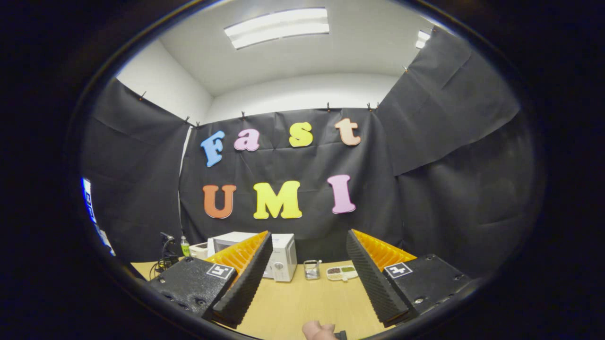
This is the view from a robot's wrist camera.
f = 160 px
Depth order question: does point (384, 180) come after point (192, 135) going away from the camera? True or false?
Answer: false
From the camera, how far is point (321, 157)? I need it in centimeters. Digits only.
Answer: 113.7
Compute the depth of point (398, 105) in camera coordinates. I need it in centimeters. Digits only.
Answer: 91.1
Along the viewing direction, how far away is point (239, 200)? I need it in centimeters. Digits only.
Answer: 109.0
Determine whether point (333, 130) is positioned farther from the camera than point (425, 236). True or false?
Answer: true
